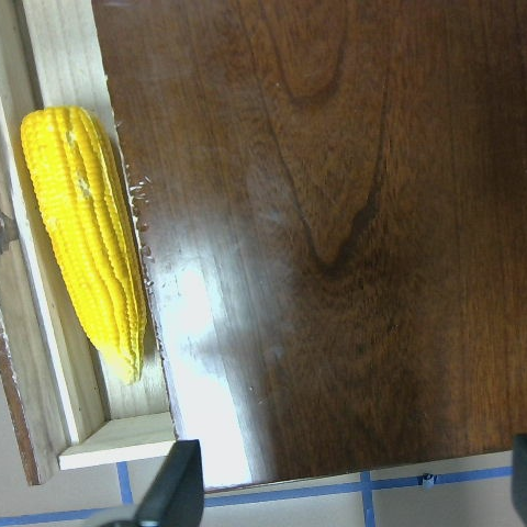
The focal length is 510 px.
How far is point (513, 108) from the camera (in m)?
0.263
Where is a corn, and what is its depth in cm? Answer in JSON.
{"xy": [70, 161], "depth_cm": 30.8}
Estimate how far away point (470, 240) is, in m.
0.272
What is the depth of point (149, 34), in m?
0.259
